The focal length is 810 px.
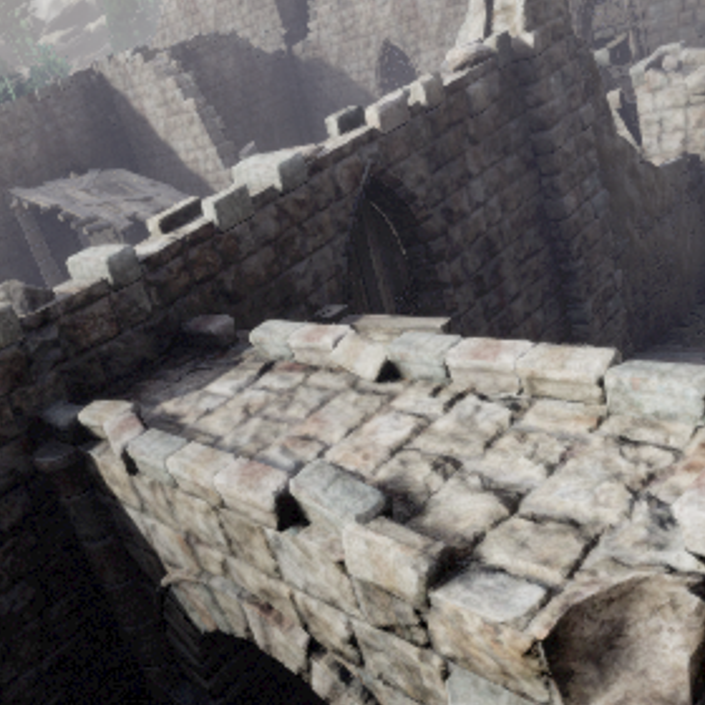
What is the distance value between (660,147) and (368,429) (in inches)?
562

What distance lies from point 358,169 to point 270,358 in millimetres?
3682

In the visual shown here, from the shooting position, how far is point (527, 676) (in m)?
3.85

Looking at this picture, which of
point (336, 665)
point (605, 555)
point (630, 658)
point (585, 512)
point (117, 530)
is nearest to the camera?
point (630, 658)

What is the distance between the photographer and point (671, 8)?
25984mm

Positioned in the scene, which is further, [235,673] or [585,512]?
[235,673]

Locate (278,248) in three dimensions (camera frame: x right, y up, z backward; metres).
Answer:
(-0.90, 1.19, -9.22)

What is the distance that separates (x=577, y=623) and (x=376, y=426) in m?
2.22

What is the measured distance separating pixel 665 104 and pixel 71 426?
1465cm

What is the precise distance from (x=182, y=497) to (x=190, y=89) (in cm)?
2314

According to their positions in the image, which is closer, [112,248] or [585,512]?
[585,512]

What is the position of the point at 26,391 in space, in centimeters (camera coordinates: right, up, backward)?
(-301, -36, -700)

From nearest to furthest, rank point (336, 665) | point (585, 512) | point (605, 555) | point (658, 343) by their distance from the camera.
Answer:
1. point (605, 555)
2. point (585, 512)
3. point (336, 665)
4. point (658, 343)

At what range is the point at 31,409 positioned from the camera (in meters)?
7.05

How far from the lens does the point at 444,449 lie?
17.1 ft

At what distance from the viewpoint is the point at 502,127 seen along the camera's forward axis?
1252 centimetres

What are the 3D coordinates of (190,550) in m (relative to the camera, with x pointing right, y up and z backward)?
(-1.27, -1.52, -6.06)

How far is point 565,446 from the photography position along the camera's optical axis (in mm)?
4896

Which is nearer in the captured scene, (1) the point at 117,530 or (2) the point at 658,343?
(1) the point at 117,530

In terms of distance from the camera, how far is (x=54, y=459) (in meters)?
6.75

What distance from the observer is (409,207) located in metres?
11.0

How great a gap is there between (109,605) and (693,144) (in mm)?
14773

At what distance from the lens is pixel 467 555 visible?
424 cm
